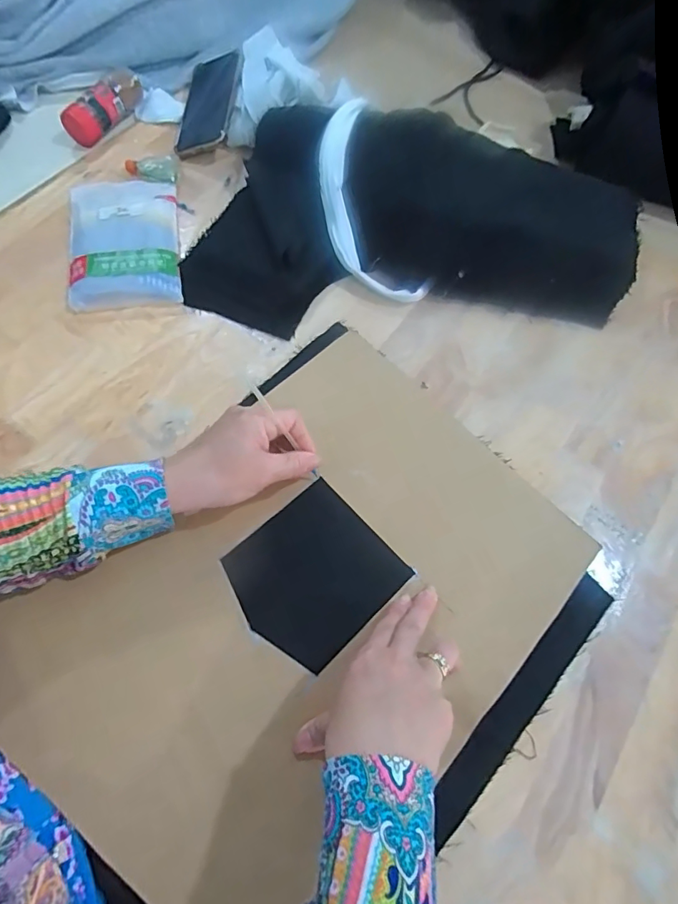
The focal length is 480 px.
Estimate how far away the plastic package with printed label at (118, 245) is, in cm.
52.3
